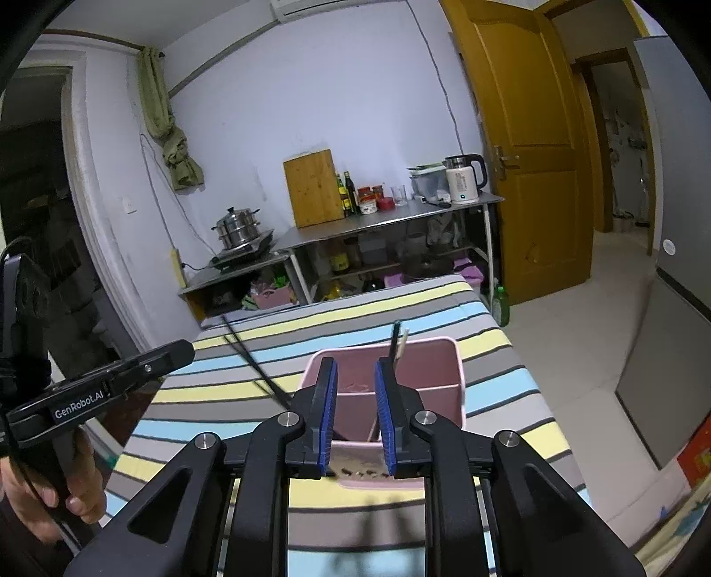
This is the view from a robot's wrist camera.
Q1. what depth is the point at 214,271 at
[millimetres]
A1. Roughly 1414 millimetres.

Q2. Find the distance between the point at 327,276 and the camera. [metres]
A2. Somewhere near 1.641 metres.

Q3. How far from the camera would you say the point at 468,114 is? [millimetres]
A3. Roughly 1297 millimetres.

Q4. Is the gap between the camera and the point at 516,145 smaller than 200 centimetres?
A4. yes

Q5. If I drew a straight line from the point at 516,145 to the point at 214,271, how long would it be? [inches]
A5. Around 70.4 inches, point to point.

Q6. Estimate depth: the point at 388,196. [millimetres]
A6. Approximately 1540 millimetres.

